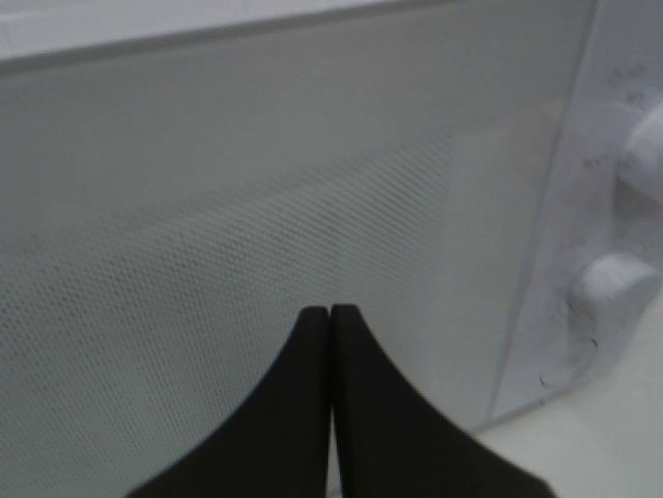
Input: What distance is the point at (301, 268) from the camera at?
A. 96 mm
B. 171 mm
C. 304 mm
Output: B
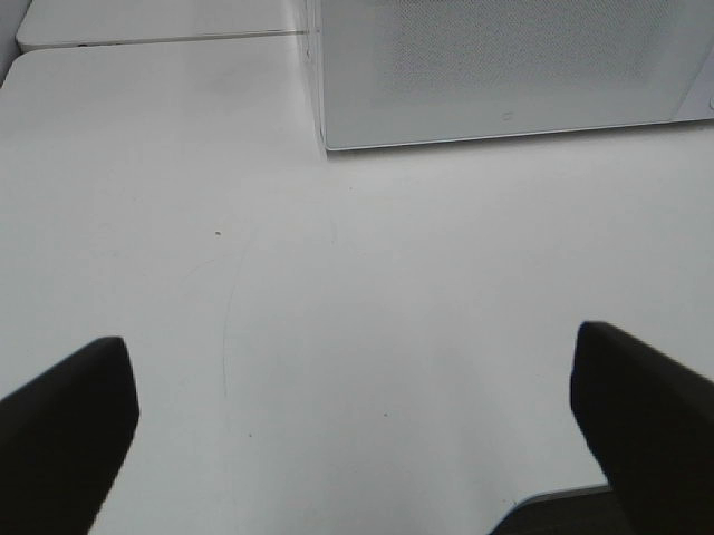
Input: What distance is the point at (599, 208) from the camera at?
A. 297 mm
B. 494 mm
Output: B
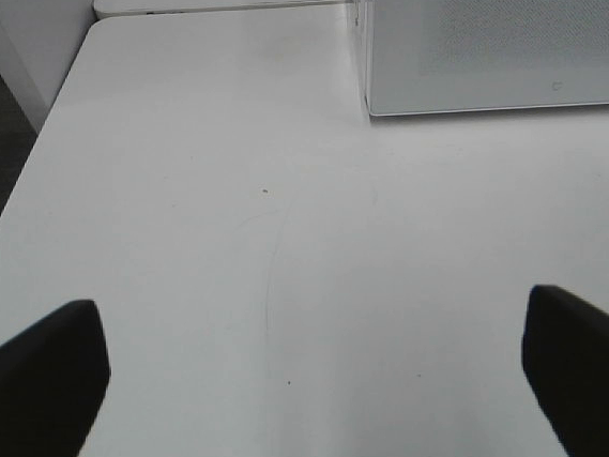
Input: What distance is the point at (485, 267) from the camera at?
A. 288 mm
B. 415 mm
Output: B
